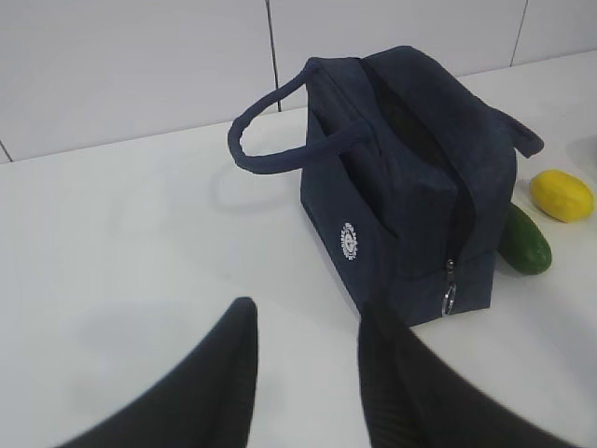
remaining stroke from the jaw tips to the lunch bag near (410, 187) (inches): 8.5
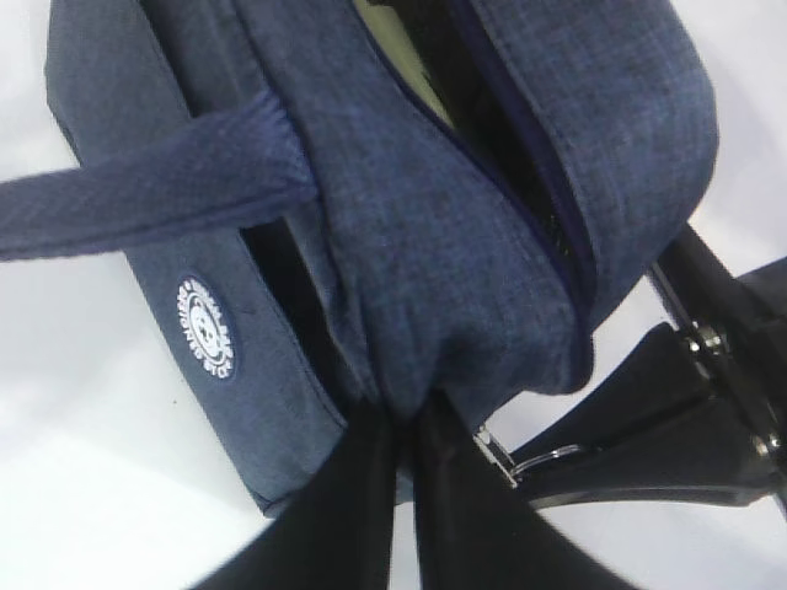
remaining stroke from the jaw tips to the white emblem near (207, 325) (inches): 1.0
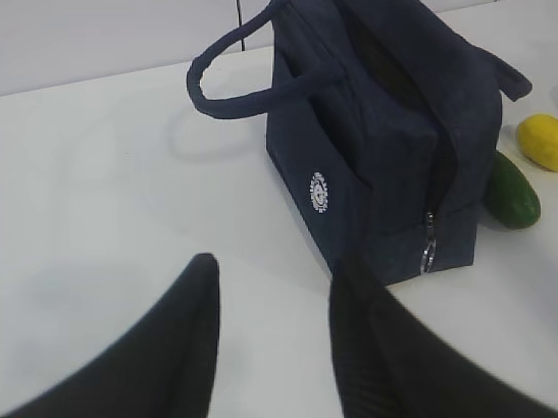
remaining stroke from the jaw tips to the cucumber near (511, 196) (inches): 12.8
